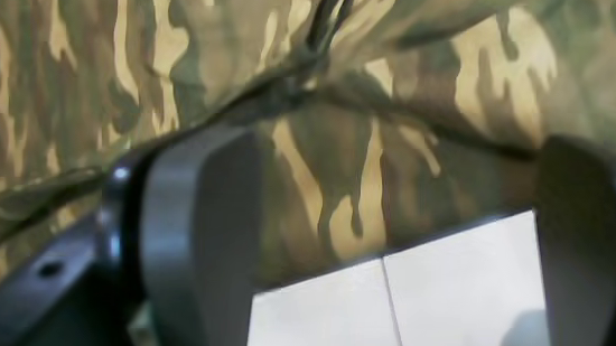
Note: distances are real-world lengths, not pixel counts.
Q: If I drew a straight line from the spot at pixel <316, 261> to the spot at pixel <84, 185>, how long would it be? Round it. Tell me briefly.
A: Close to 16 centimetres.
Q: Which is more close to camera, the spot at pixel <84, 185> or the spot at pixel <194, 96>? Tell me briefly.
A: Should be the spot at pixel <194, 96>.
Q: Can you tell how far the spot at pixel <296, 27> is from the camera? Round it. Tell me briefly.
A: Approximately 26 centimetres.
